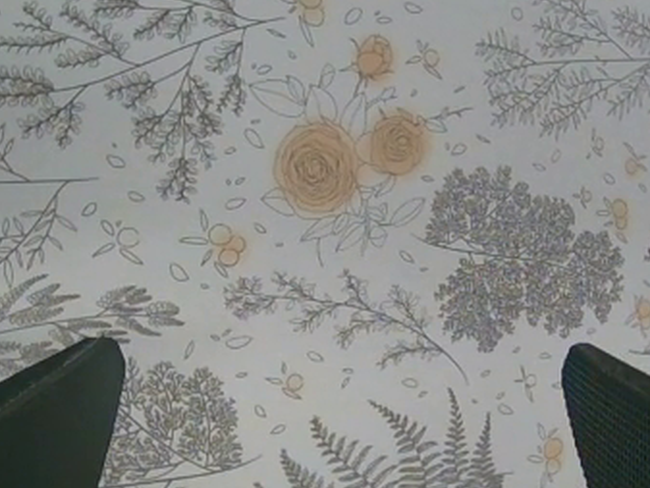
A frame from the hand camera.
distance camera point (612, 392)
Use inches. Close to 4.8 inches.
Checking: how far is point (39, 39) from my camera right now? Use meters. The camera is 0.277 meters from point (39, 39).
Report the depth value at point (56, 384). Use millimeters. The camera is 120 millimeters from point (56, 384).
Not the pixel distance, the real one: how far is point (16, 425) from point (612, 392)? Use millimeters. About 92 millimeters, straight-line.
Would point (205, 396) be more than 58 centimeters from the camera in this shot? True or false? false
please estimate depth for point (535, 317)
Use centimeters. 38.1 centimeters, roughly.
